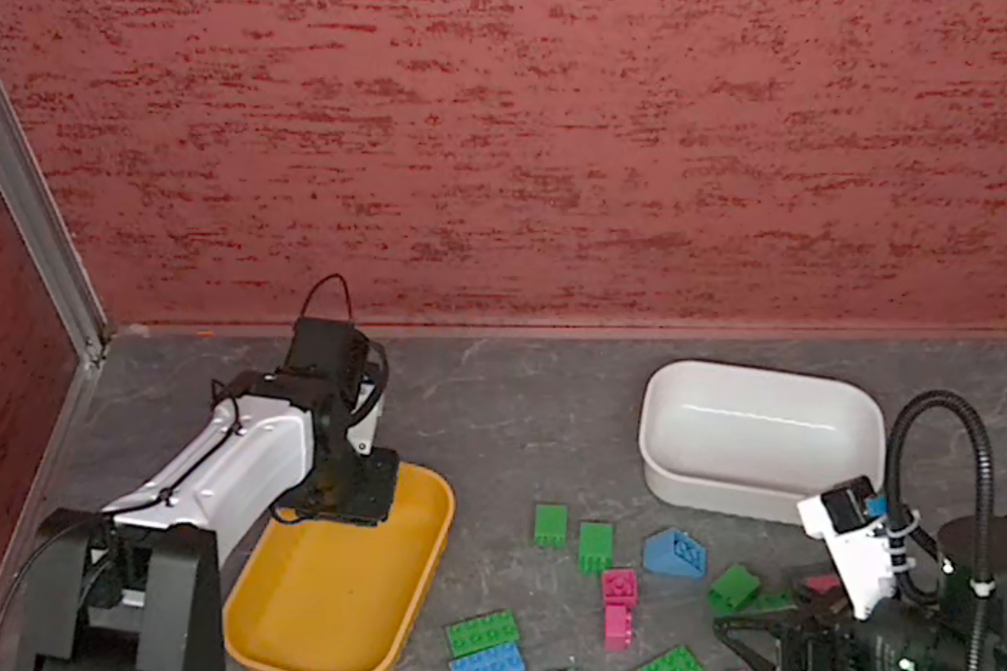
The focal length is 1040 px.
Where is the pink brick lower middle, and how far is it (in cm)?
(620, 610), 97.6 cm
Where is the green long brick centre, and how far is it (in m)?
(673, 668), 0.946 m
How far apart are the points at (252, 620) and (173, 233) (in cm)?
47.8
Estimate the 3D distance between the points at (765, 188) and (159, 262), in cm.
69.7
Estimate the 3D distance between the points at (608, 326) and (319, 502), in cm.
51.4
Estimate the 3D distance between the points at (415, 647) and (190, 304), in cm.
55.1
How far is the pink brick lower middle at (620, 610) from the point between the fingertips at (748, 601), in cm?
19.2
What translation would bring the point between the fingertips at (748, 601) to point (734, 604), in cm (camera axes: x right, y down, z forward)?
2.1, 3.1, 17.2
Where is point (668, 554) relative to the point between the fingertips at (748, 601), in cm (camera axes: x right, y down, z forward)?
-3.8, -1.3, 20.0
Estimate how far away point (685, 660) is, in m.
0.954
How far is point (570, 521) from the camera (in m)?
1.068
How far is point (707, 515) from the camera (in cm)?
108.4
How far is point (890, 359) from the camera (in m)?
1.237
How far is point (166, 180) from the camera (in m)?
1.115
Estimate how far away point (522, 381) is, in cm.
121.2
